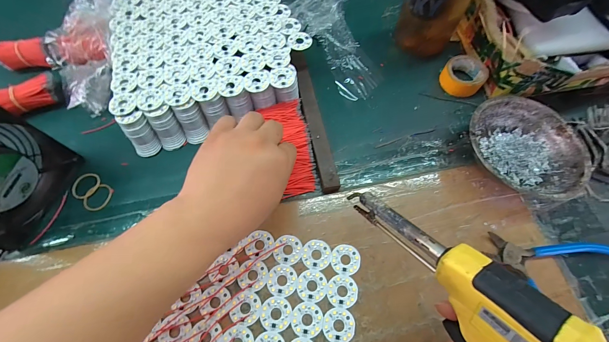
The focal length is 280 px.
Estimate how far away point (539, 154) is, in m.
0.30
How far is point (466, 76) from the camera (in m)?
0.36
